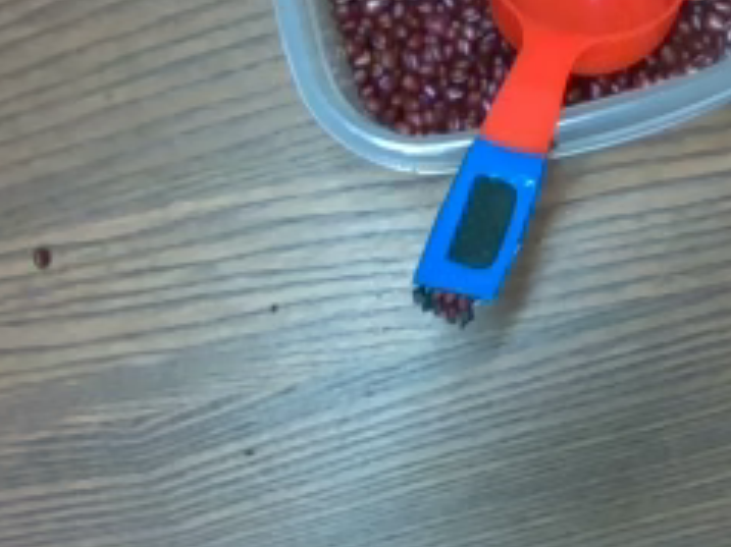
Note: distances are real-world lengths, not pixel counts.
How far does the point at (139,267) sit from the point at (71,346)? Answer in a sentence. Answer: The distance of the point at (71,346) from the point at (139,267) is about 37 mm.
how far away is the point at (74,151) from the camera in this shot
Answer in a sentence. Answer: The camera's distance to the point at (74,151) comes out to 379 mm.
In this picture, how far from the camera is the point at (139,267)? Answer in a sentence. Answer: From the lens, the point at (139,267) is about 374 mm away.
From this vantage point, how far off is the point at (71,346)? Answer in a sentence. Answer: Seen from the camera, the point at (71,346) lies at a depth of 377 mm.
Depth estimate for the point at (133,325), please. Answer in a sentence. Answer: The camera sees the point at (133,325) at a depth of 374 mm.
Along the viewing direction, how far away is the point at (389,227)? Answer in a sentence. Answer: In this image, the depth of the point at (389,227) is roughly 362 mm.
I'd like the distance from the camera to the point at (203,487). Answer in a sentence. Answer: Relative to the camera, the point at (203,487) sits at a depth of 368 mm.
